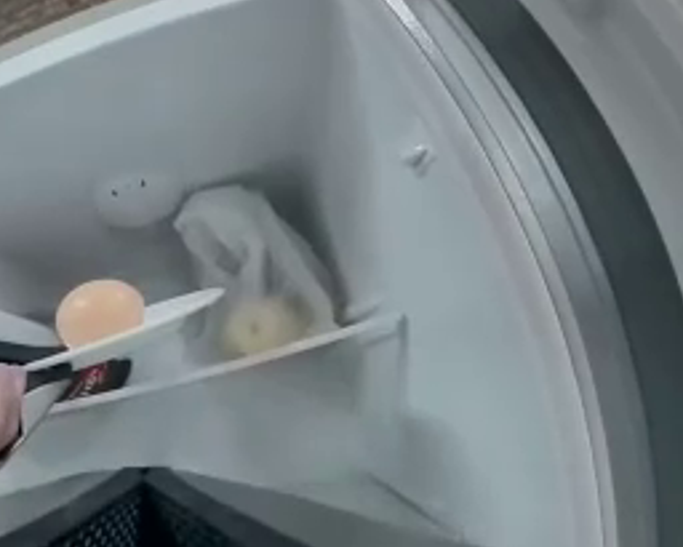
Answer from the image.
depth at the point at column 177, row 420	54.1 centimeters
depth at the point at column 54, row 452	39.0 centimeters
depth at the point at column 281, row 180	47.6 centimeters
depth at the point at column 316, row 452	57.9 centimeters
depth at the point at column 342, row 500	57.0 centimeters
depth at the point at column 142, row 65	25.1 centimeters
